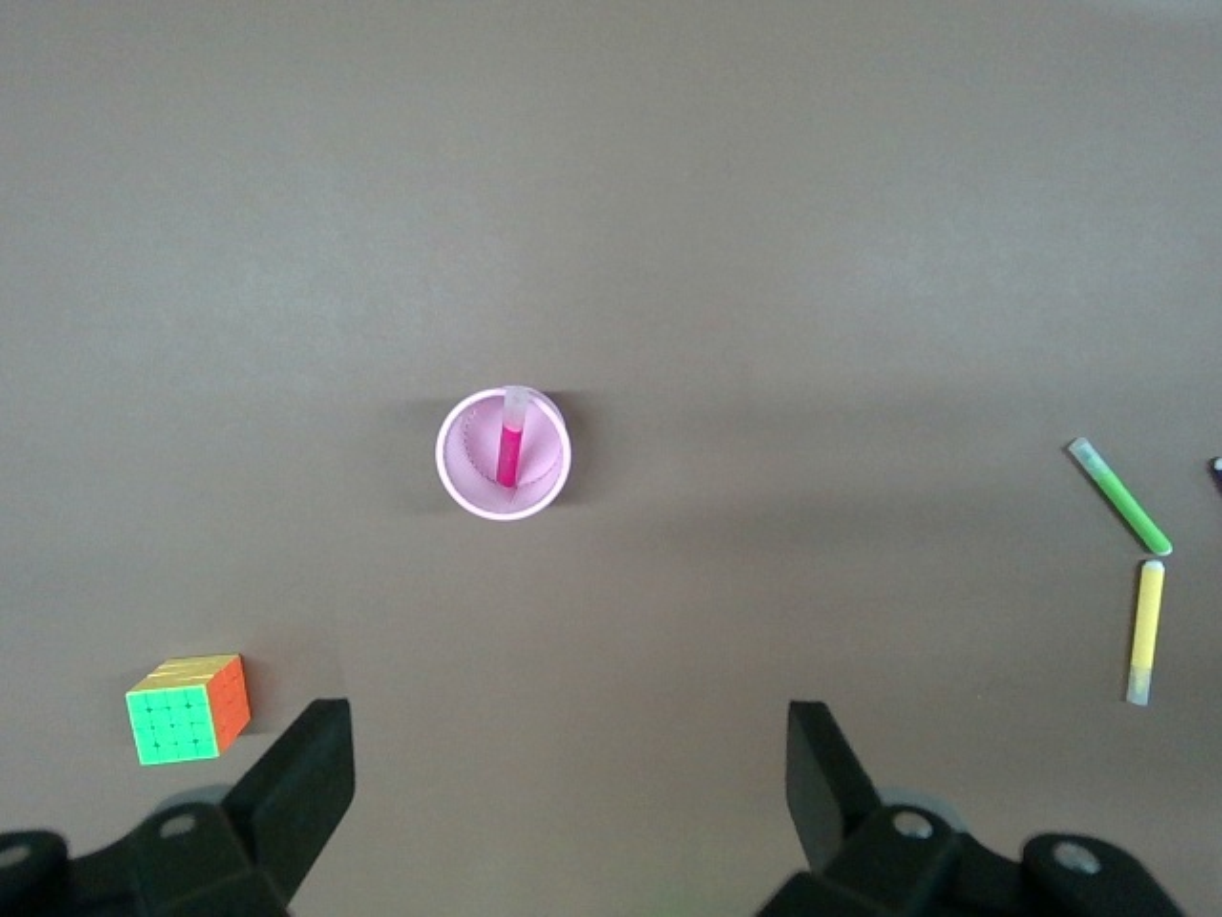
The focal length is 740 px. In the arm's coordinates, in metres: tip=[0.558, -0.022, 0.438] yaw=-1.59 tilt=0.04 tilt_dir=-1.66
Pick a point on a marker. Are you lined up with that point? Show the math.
Marker: pixel (508, 444)
Spot straight below the gripper: (583, 494)
Error right in the image ≈ -0.051 m
Error up in the image ≈ 0.047 m
Image right, in the arm's axes = (cos(yaw), sin(yaw)) = (cos(-1.59), sin(-1.59)) = (-0.019, -1.000)
Image up, in the arm's axes = (-sin(yaw), cos(yaw)) = (1.000, -0.019)
Move = error right × image right + error up × image up = -0.051 × (-0.019, -1.000) + 0.047 × (1.000, -0.019) = (0.048, 0.050) m
Target = tip + move = (0.558, -0.022) + (0.048, 0.050) = (0.606, 0.028) m
Distance to move = √(0.048² + 0.050²) = 0.069 m
Lined up (within 0.02 m)? 0.069 ≥ 0.02, so no
